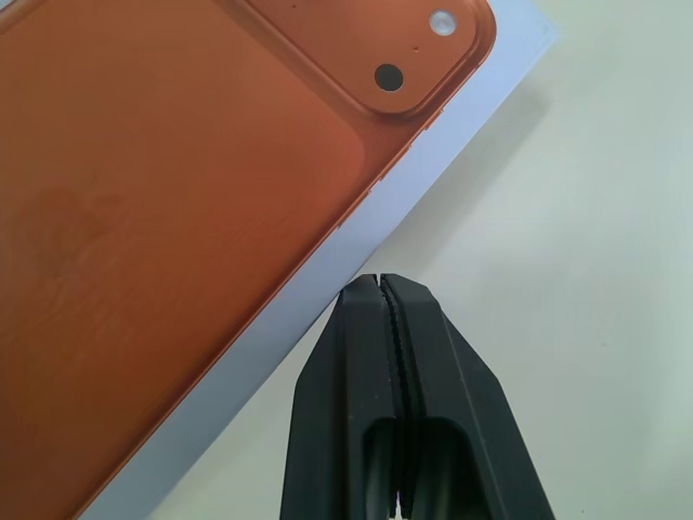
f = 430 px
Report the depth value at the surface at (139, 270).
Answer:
Maybe 0.090 metres.
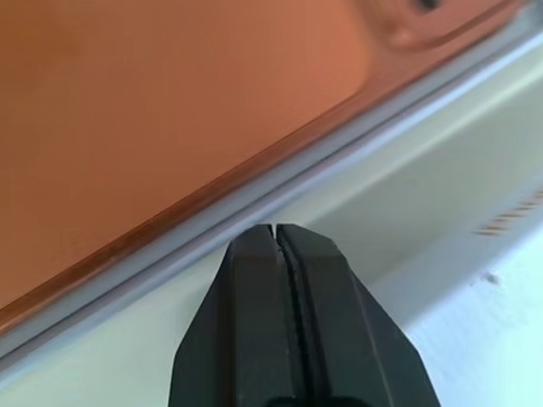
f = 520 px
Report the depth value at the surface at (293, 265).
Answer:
Maybe 0.077 metres.
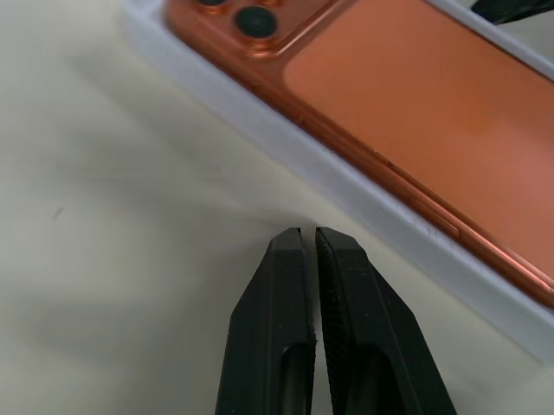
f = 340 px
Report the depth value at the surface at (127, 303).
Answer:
Maybe 0.089 metres.
